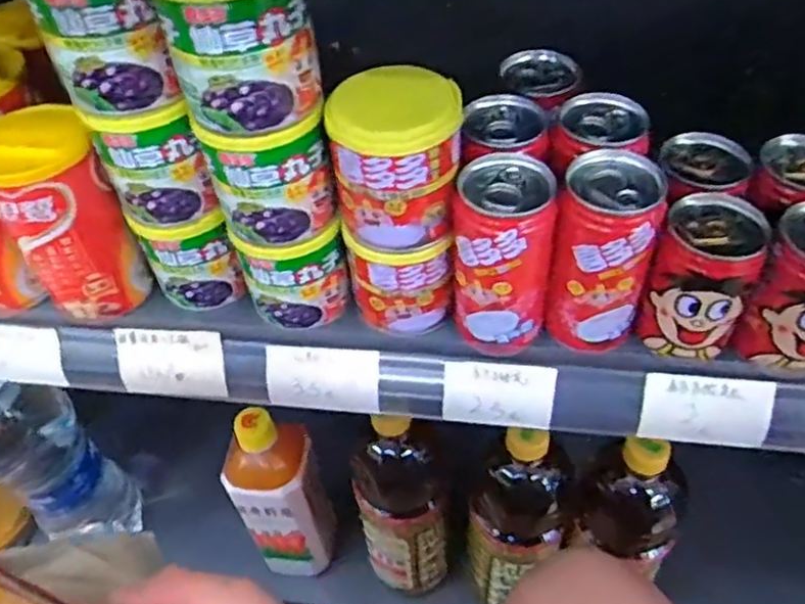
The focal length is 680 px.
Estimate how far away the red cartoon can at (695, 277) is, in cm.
36.4
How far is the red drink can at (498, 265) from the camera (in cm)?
37.6
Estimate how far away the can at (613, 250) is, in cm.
37.1
